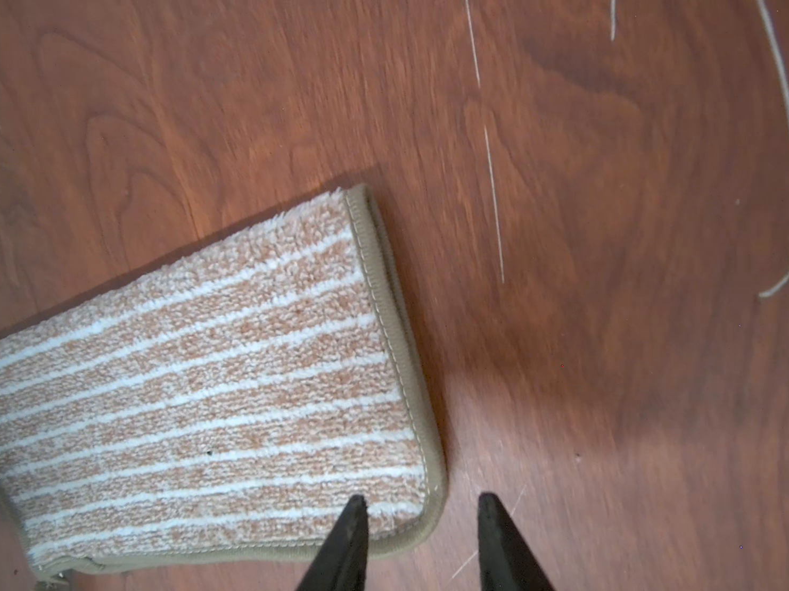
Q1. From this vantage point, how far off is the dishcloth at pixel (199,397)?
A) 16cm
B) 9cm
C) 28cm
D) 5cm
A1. A

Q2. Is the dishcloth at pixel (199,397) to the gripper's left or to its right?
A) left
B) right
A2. A

